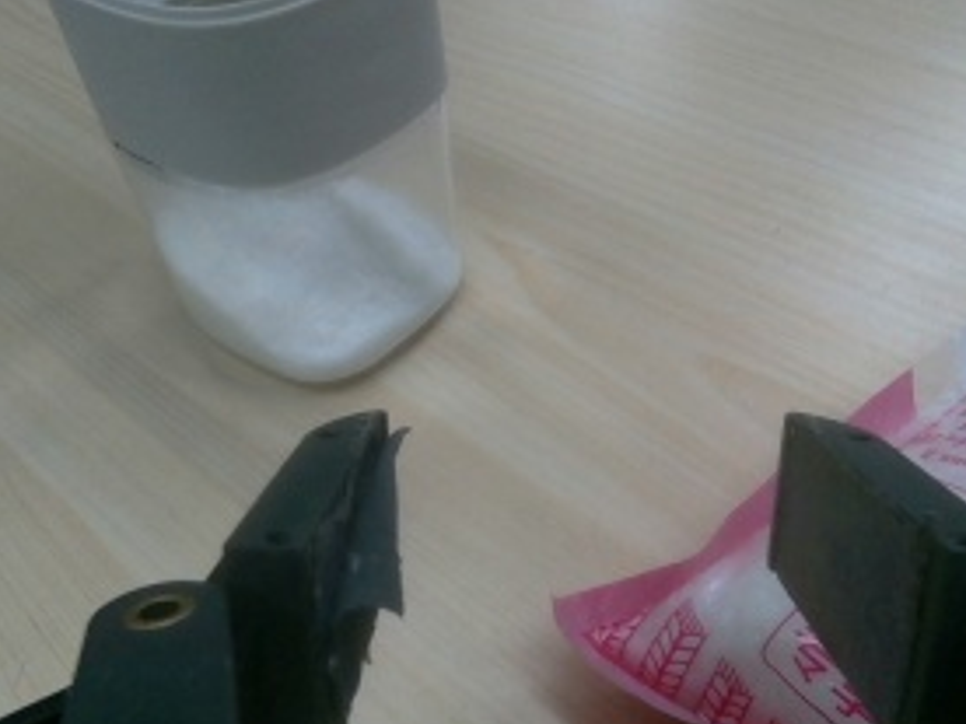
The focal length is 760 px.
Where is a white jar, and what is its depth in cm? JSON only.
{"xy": [264, 92], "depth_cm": 14.7}
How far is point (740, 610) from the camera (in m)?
0.137
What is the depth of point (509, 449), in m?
0.201
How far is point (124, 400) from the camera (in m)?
0.214
